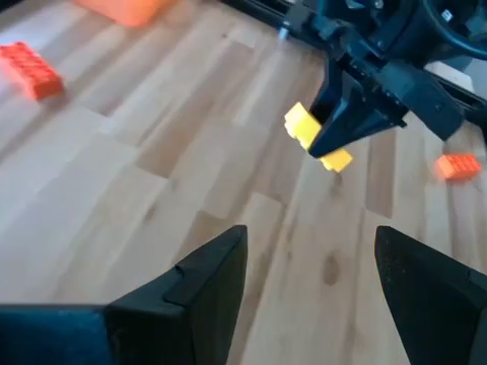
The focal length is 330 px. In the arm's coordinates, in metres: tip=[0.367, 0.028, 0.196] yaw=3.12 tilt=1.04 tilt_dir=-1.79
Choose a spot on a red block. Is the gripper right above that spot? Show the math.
Red block: at (26, 67)
Spot straight below the gripper: (220, 356)
Offset right in the image ≈ -0.234 m
Offset up in the image ≈ 0.246 m
Image right, in the arm's axes = (cos(yaw), sin(yaw)) = (cos(3.12), sin(3.12)) = (-1.000, 0.022)
Image up, in the arm's axes = (-sin(yaw), cos(yaw)) = (-0.022, -1.000)
Move = offset right × image right + offset up × image up = -0.234 × (-1.000, 0.022) + 0.246 × (-0.022, -1.000) = (0.229, -0.251) m
New position = tip + move = (0.367, 0.028) + (0.229, -0.251) = (0.596, -0.223) m
Distance to move = √(0.229² + (-0.251)²) = 0.340 m
Lined up (within 0.02 m)? 0.340 ≥ 0.02, so no
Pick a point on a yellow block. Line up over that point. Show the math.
Yellow block: at (301, 125)
Spot straight below the gripper: (220, 356)
Offset right in the image ≈ 0.024 m
Offset up in the image ≈ 0.140 m
Image right, in the arm's axes = (cos(yaw), sin(yaw)) = (cos(3.12), sin(3.12)) = (-1.000, 0.022)
Image up, in the arm's axes = (-sin(yaw), cos(yaw)) = (-0.022, -1.000)
Move = offset right × image right + offset up × image up = 0.024 × (-1.000, 0.022) + 0.140 × (-0.022, -1.000) = (-0.027, -0.139) m
New position = tip + move = (0.367, 0.028) + (-0.027, -0.139) = (0.340, -0.111) m
Distance to move = √((-0.027)² + (-0.139)²) = 0.142 m
Lined up before moving (within 0.02 m)? 0.142 ≥ 0.02, so no
